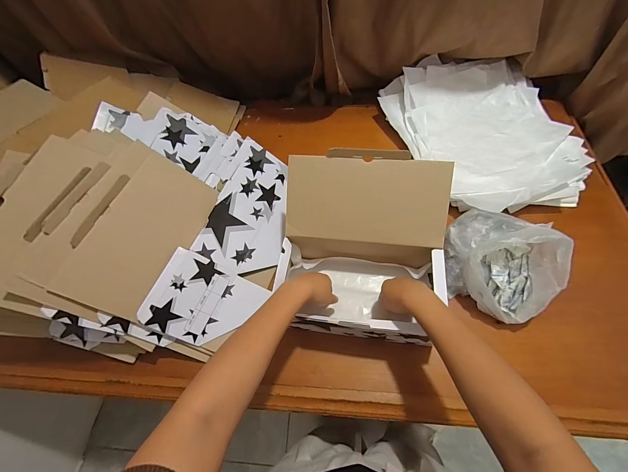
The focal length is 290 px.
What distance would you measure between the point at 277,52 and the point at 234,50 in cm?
11.6

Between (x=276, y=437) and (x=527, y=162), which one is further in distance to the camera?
(x=276, y=437)

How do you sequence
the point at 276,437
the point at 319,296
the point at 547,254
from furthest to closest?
1. the point at 276,437
2. the point at 547,254
3. the point at 319,296

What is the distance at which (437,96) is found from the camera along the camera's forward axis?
2.421ft

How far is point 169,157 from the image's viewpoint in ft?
1.805

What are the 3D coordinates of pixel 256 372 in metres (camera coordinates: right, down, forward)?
(-0.063, 0.150, 0.314)

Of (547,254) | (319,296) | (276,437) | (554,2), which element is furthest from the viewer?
(276,437)

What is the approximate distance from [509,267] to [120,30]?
3.356 ft

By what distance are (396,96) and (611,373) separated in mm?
707

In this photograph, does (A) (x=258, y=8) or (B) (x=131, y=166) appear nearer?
(B) (x=131, y=166)

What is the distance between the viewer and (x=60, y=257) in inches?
16.97

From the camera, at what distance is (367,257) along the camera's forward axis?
568 millimetres

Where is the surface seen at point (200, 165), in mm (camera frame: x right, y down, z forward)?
(-232, -143, 584)

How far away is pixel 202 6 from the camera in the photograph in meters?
0.664

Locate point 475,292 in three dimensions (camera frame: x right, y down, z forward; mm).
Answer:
(283, 98, 499)

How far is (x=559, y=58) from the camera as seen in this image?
685 mm

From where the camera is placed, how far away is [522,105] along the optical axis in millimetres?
715

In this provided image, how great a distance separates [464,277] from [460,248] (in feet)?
0.175

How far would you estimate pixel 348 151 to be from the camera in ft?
1.605

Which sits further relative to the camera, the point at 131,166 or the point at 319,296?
the point at 131,166

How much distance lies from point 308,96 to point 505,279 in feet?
2.403

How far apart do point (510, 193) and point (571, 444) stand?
1.568 ft

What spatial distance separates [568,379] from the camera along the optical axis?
471 mm
